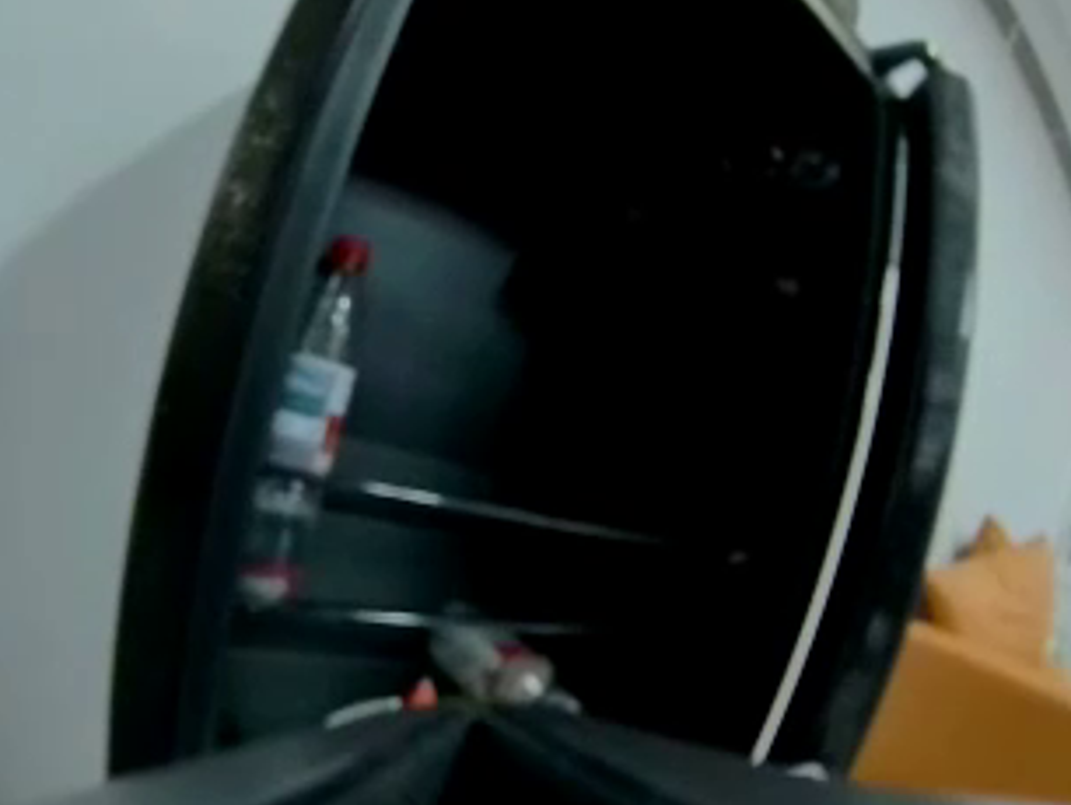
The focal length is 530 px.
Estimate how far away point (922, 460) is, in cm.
26.7
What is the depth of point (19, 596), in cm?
42.1
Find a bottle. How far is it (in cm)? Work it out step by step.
Location: (320, 379)
Edge pixels: (261, 607), (353, 240)
Apparent span = sqrt((353 - 261)**2 + (607 - 240)**2) = 378 px
Physical span ~ 30.9 cm
Depth = focal length * physical span / apparent span = 530 * 30.9 / 378 = 43.3 cm
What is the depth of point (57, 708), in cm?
44.7
